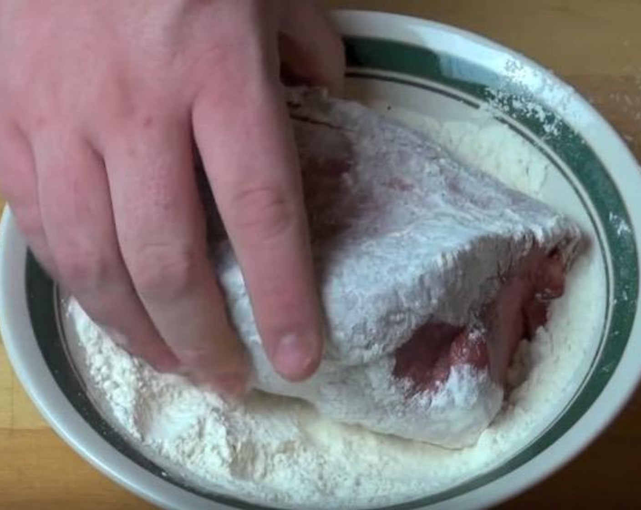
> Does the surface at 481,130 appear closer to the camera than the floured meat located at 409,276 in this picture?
no
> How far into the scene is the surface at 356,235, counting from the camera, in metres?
0.598
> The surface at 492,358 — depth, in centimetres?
60.8
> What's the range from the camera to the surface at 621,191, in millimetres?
629
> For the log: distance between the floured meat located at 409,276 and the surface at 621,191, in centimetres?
9.1
